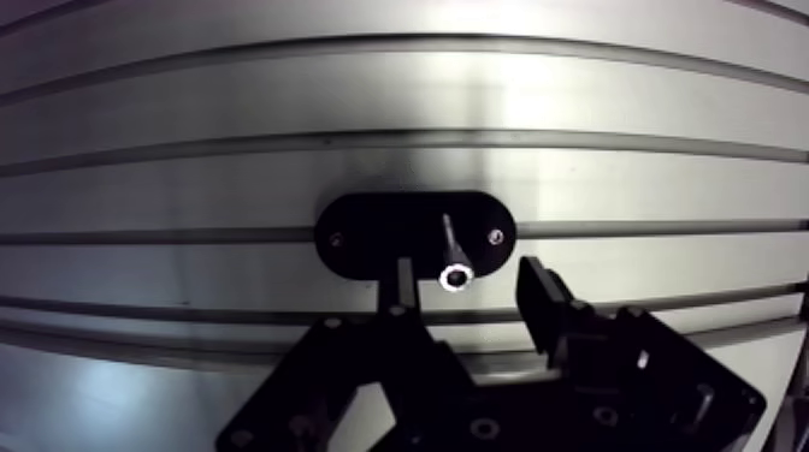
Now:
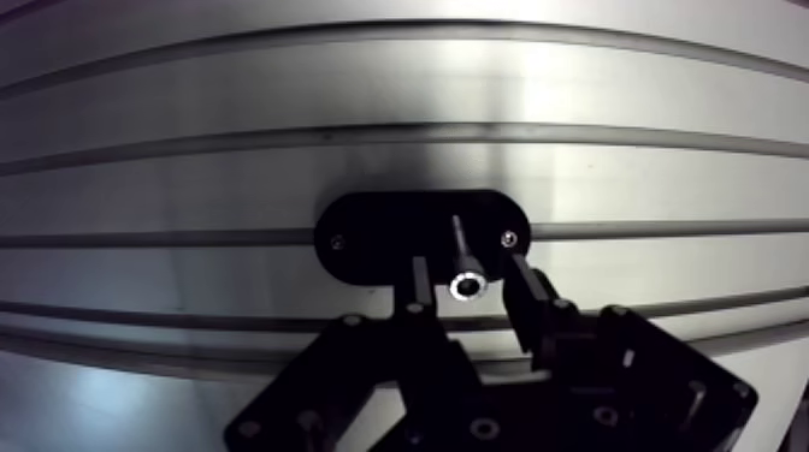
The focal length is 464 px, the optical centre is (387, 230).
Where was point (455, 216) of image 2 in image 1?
[445, 215]
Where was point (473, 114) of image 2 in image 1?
[462, 121]
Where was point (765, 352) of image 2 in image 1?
[745, 348]
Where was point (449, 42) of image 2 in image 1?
[440, 54]
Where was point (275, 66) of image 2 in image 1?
[275, 75]
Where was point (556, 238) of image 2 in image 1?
[541, 236]
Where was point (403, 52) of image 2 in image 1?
[397, 63]
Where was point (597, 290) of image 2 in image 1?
[582, 285]
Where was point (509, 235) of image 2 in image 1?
[496, 233]
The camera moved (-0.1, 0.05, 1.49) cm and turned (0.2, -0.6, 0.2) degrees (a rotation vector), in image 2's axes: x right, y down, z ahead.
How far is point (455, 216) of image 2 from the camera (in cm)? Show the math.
Same point in image 1: (445, 215)
Lens distortion: small
Without the rotation = (445, 215) rotated by (-0.2, 0.6, -0.2) degrees = (450, 216)
Disparity in x = 450 - 455 = -5 px, too small to triangulate
Estimated depth ≈ 21.3 cm
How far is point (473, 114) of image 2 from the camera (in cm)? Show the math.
Same point in image 1: (462, 121)
Lens distortion: small
Without the rotation = (462, 121) rotated by (-0.2, 0.6, -0.2) degrees = (467, 122)
Disparity in y = 122 - 114 = 8 px, too small to triangulate
Estimated depth ≈ 21.0 cm
